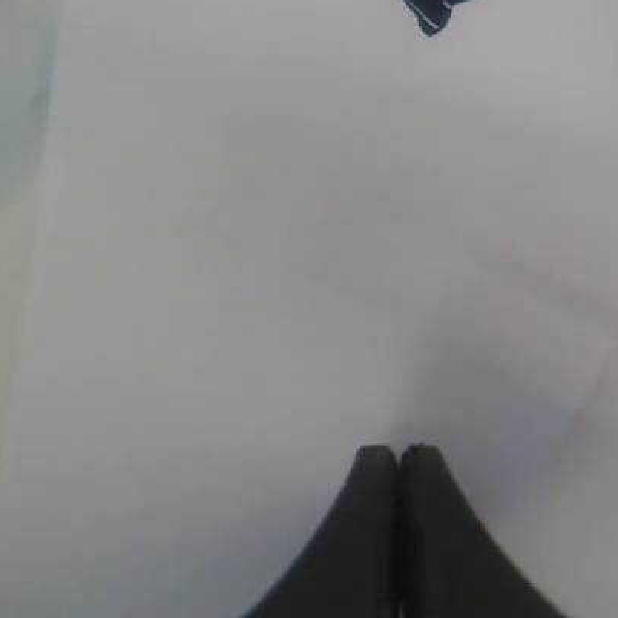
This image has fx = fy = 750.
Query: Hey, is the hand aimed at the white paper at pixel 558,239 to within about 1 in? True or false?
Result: False
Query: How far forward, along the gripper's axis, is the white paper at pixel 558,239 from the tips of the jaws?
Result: 0.040 m along the approach axis.
